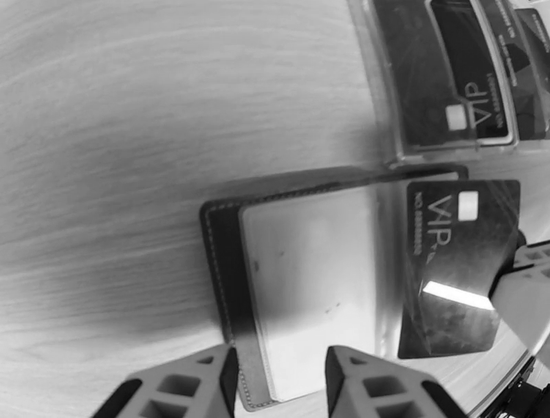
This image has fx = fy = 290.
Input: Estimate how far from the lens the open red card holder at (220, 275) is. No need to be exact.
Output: 11 centimetres
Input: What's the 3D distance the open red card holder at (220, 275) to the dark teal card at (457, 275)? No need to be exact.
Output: 10 centimetres
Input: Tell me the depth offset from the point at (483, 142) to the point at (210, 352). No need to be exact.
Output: -2 centimetres
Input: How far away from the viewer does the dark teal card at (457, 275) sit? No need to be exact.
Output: 11 centimetres
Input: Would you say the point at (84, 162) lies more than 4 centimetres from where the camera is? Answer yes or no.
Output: yes
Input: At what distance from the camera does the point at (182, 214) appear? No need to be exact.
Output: 11 centimetres
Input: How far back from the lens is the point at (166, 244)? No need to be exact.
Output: 11 centimetres
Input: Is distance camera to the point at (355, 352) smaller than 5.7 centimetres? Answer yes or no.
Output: no
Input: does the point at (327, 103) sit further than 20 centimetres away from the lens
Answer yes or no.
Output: no
